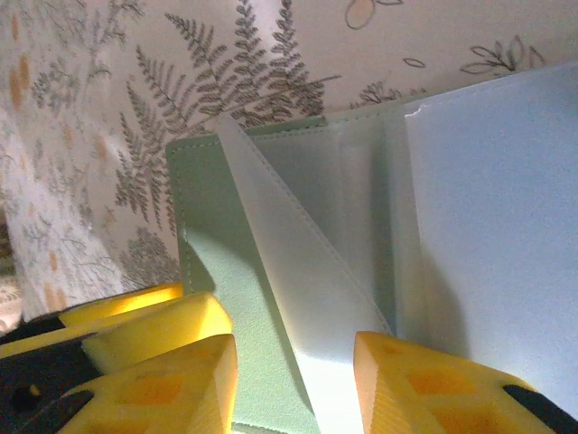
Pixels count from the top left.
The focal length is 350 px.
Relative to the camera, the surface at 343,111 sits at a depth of 10 cm.
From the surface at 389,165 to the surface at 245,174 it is 4 cm.
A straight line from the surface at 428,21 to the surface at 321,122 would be 3 cm long.
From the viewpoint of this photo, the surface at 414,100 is 9 cm away.
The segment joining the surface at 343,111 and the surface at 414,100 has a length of 2 cm.
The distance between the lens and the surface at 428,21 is 8 cm.
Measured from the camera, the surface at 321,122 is 9 cm away.
